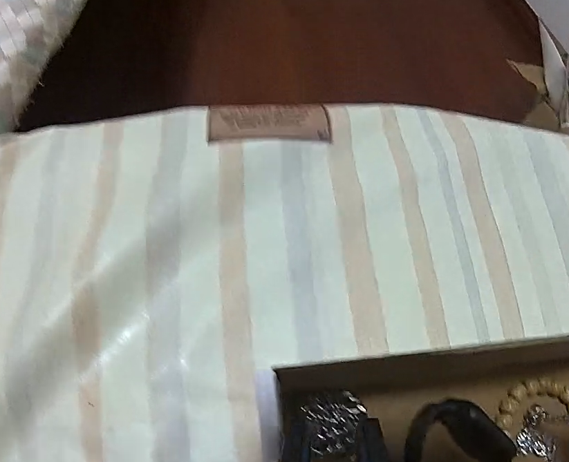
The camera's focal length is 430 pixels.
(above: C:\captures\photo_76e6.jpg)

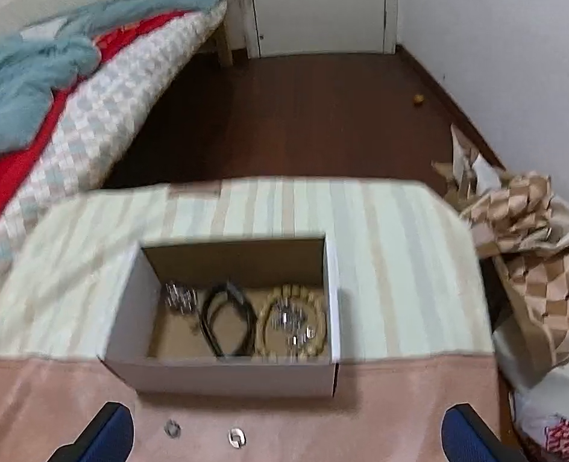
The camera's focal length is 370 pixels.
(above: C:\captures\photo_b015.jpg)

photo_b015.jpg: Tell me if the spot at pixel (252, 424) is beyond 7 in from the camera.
yep

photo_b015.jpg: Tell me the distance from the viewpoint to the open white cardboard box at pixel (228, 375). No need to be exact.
roughly 10 in

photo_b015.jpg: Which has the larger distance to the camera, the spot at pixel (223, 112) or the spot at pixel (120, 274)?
the spot at pixel (223, 112)

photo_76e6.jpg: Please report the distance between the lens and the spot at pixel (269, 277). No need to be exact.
roughly 8 in

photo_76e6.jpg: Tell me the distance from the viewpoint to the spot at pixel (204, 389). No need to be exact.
roughly 7 in

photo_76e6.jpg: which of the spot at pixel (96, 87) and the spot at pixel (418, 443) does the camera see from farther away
the spot at pixel (96, 87)

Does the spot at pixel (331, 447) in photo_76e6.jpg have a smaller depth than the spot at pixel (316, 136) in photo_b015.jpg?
yep

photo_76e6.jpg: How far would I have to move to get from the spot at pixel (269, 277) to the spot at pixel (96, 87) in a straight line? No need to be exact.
roughly 36 in

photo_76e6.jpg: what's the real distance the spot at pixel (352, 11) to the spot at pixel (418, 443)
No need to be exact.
roughly 46 in

